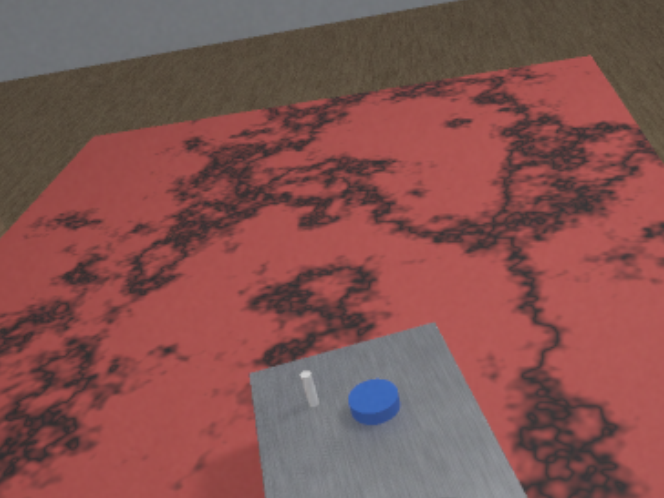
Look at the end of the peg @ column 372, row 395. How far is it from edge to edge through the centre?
Around 2 cm.
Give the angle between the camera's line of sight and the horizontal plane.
Around 29°.
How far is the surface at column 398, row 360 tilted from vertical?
Around 90°.
